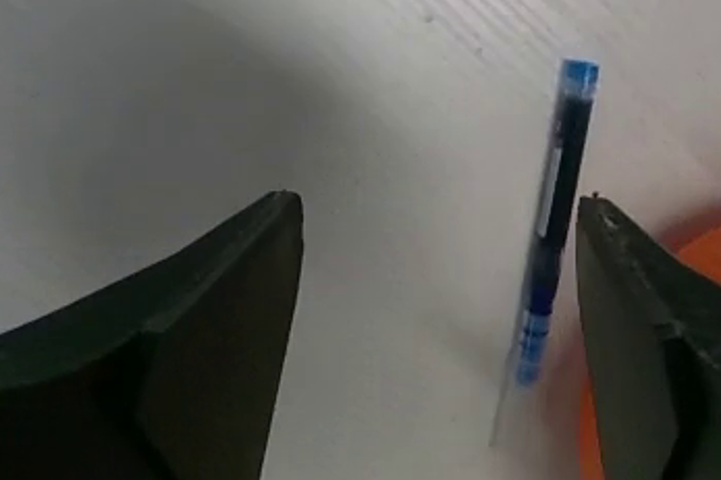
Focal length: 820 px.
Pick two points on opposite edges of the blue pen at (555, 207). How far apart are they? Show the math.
Physical size: about 11.4 cm
Edge pixels: (524, 386), (581, 60)
Size in the image = sqrt((581 - 524)^2 + (386 - 60)^2) = 331 px
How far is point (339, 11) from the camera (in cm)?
23.3
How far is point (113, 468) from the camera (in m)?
0.074
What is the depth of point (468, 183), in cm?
25.8
